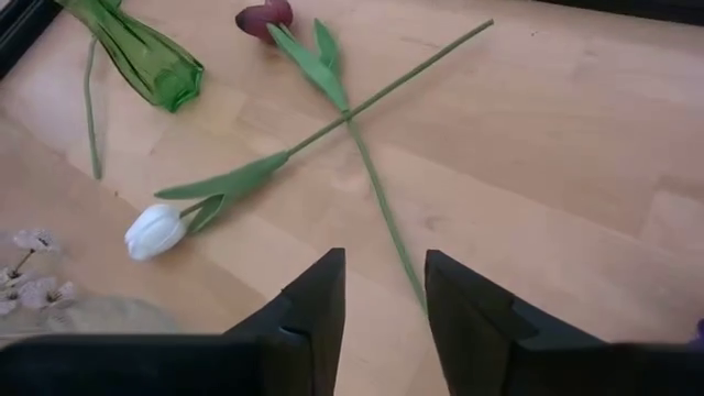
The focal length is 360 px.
1. To move the white tulip seen at (155, 232) toward the middle of the image, do I slide it left or right?
Right
2. In a mirror-image copy of this photo, is the dark red tulip seen at (265, 17) to the left or right of the white tulip seen at (155, 232)?
Left
3. If the picture loses rows of pixels from its top, does the white tulip seen at (155, 232) outlast the dark red tulip seen at (265, 17)?
Yes
